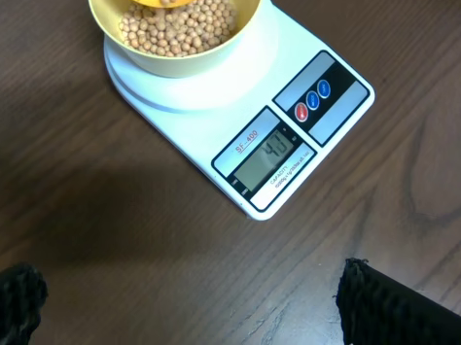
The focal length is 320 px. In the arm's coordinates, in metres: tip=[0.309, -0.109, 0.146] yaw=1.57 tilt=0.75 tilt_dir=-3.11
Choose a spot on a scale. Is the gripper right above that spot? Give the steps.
Scale: at (256, 117)
Where the gripper would land: (197, 273)
Offset right in the picture ≈ 0.046 m
Offset up in the picture ≈ 0.120 m
Picture right, in the arm's axes = (cos(yaw), sin(yaw)) = (cos(1.57), sin(1.57)) = (0.001, 1.000)
Picture up, in the arm's axes = (-sin(yaw), cos(yaw)) = (-1.000, 0.001)
Move = offset right × picture right + offset up × picture up = 0.046 × (0.001, 1.000) + 0.120 × (-1.000, 0.001) = (-0.120, 0.046) m
Goal = tip + move = (0.309, -0.109) + (-0.120, 0.046) = (0.189, -0.063) m
Length of the move = √((-0.120)² + 0.046²) = 0.129 m
Lined up (within 0.02 m)? 0.129 ≥ 0.02, so no
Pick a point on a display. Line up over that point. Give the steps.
Display: at (275, 147)
Where the gripper would land: (197, 273)
Offset right in the picture ≈ 0.061 m
Offset up in the picture ≈ 0.095 m
Picture right, in the arm's axes = (cos(yaw), sin(yaw)) = (cos(1.57), sin(1.57)) = (0.001, 1.000)
Picture up, in the arm's axes = (-sin(yaw), cos(yaw)) = (-1.000, 0.001)
Move = offset right × picture right + offset up × picture up = 0.061 × (0.001, 1.000) + 0.095 × (-1.000, 0.001) = (-0.095, 0.061) m
Goal = tip + move = (0.309, -0.109) + (-0.095, 0.061) = (0.214, -0.048) m
Length of the move = √((-0.095)² + 0.061²) = 0.113 m
Already lined up (within 0.02 m)? 0.113 ≥ 0.02, so no
